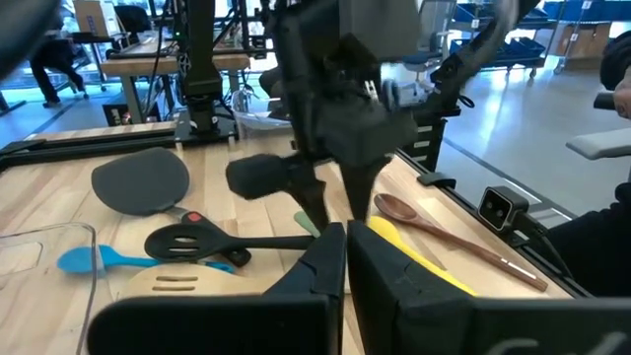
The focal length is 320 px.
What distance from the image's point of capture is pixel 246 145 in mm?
582

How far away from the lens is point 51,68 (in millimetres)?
3438

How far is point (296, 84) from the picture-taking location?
0.257 metres

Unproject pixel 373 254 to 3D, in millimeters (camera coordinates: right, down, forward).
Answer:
(14, 18, 78)

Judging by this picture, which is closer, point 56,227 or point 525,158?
point 56,227

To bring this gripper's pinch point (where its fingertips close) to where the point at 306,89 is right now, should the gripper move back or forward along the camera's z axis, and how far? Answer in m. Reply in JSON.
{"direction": "forward", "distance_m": 0.146}

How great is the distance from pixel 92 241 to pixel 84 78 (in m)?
4.306

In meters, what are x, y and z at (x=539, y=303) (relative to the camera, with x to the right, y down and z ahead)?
(0.025, 0.014, 0.036)

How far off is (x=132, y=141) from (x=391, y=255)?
28.41 inches

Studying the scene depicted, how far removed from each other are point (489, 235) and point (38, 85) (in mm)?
4633

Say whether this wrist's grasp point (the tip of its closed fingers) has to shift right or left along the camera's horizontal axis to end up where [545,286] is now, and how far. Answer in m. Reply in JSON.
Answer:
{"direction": "right", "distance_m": 0.230}

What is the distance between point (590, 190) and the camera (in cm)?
210.1

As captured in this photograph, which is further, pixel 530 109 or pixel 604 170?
pixel 530 109

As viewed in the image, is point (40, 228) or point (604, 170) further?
point (604, 170)

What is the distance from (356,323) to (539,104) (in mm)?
4496

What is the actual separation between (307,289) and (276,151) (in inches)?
21.05

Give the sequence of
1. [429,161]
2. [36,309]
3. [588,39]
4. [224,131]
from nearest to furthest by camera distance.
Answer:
[36,309]
[224,131]
[429,161]
[588,39]

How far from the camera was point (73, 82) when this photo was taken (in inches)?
141.98

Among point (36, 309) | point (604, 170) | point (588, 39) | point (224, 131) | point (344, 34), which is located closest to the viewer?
point (344, 34)

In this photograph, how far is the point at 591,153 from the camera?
818 millimetres

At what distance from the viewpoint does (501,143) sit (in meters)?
2.806

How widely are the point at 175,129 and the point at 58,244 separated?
1.154 feet

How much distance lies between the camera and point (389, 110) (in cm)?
23.7

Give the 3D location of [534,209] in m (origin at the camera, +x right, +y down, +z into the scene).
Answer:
(1.332, 0.178, 1.941)

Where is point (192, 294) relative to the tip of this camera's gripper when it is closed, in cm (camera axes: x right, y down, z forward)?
(-13.5, 9.4, 20.7)

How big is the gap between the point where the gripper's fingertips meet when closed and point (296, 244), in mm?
276

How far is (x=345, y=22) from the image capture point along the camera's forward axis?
0.193 metres
